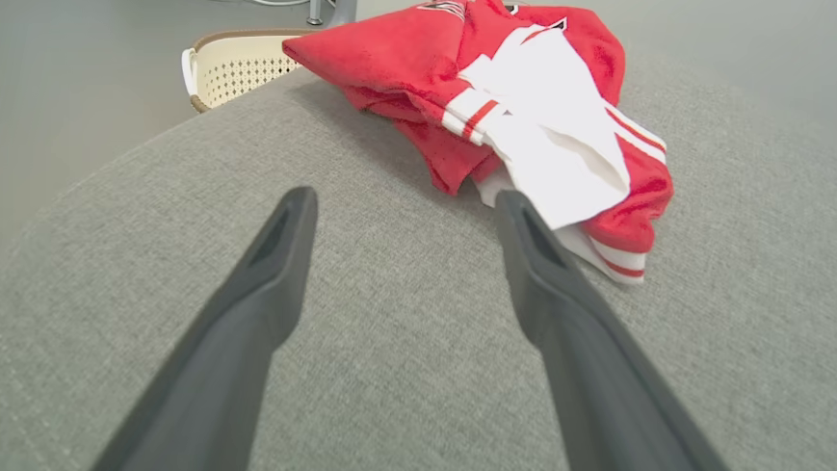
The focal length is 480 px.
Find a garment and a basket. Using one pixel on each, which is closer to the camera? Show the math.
Garment: at (491, 75), depth ~ 22.5 cm
Basket: at (234, 61), depth ~ 78.1 cm
Compare the depths: 22.5 < 78.1
Closer to the camera: garment
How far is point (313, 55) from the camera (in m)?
0.25
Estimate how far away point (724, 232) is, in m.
0.23
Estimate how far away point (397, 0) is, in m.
0.91
